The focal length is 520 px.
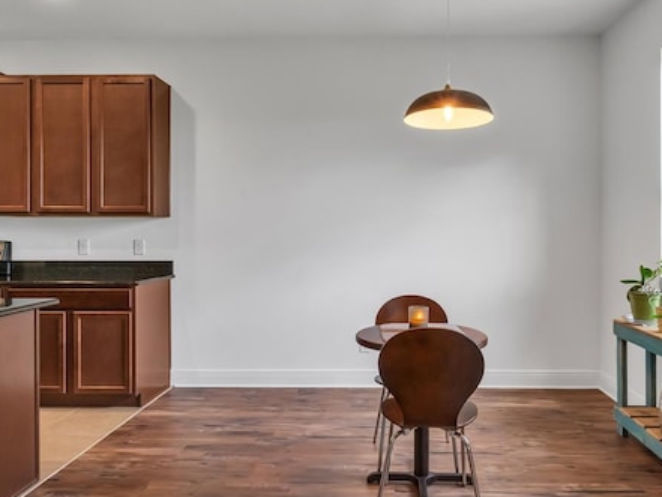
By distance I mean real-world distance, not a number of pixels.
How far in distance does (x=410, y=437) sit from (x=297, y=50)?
300 centimetres

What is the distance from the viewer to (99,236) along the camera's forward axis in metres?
4.34

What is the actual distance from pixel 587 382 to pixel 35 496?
3.65 m

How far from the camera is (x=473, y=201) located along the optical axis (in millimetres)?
4047

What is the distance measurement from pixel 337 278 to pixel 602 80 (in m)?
2.62

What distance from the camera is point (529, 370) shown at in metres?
4.05

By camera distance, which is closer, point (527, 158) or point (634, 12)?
point (634, 12)

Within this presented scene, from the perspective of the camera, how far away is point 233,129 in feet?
13.9

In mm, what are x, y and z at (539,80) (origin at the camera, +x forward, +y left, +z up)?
(3961, -1654, 1333)

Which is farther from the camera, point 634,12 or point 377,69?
point 377,69

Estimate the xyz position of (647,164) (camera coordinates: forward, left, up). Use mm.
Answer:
(3206, -2059, 545)

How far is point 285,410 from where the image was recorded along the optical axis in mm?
3687

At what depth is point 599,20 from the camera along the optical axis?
11.8ft

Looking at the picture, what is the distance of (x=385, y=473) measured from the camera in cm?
214

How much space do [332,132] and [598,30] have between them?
2.20 metres

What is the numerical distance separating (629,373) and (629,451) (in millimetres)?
871

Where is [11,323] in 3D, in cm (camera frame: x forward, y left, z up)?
(243, 138, -32)

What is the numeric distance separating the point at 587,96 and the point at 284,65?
2.43 meters

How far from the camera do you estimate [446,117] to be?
101 inches

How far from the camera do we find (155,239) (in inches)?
171

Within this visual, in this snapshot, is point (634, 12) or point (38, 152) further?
point (38, 152)
